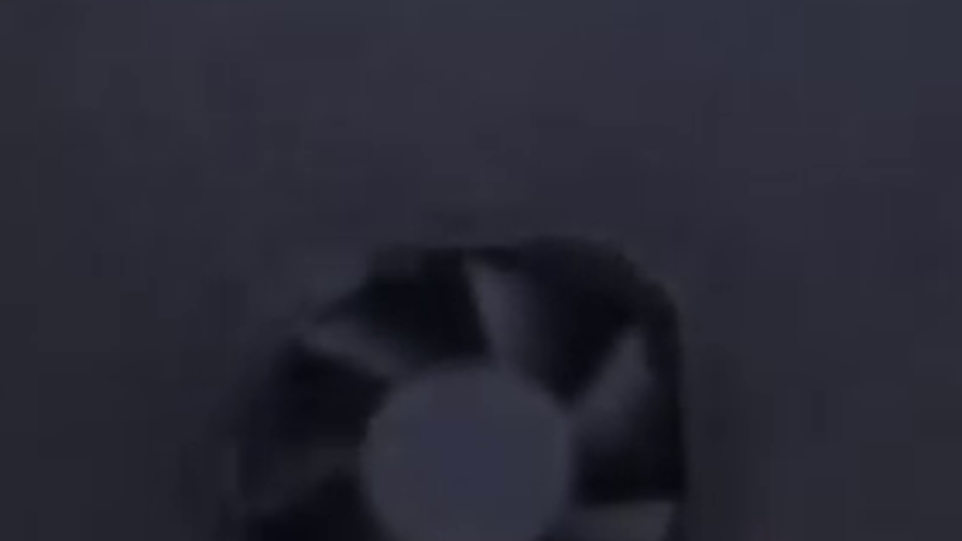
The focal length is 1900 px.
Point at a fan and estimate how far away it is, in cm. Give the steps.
Position in the image: (477, 481)
Endpoints: (236, 475), (684, 457)
Size in pixels = √((684 - 236)² + (475 - 457)²) = 448 px
Actual size ≈ 9.1 cm
Depth = focal length × actual size / size in pixels = 1900 × 9.1 / 448 = 38.6 cm
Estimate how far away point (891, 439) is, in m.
0.389
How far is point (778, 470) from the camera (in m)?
0.390
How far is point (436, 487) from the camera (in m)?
0.370
